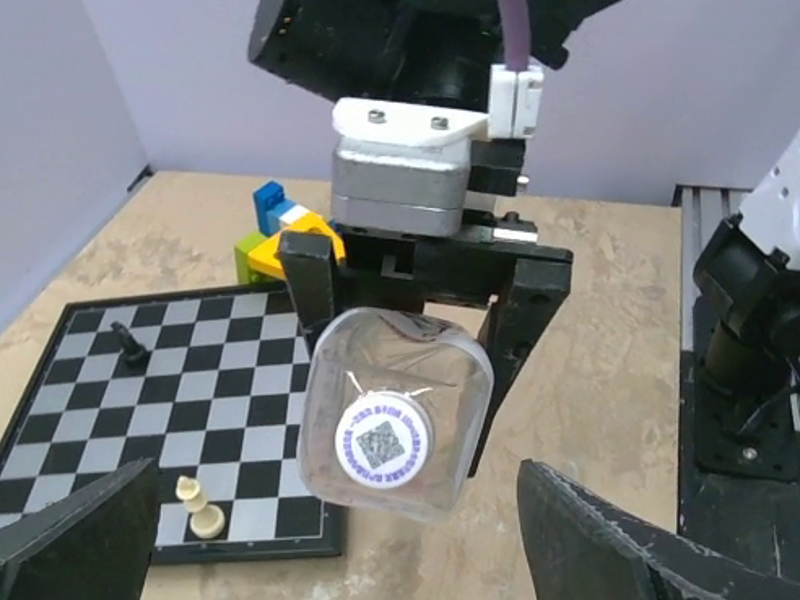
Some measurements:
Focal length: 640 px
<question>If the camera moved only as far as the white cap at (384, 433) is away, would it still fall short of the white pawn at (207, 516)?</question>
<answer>yes</answer>
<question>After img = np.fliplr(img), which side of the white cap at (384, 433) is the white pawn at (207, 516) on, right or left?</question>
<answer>right</answer>
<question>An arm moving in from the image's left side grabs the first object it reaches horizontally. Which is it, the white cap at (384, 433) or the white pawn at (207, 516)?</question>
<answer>the white pawn</answer>
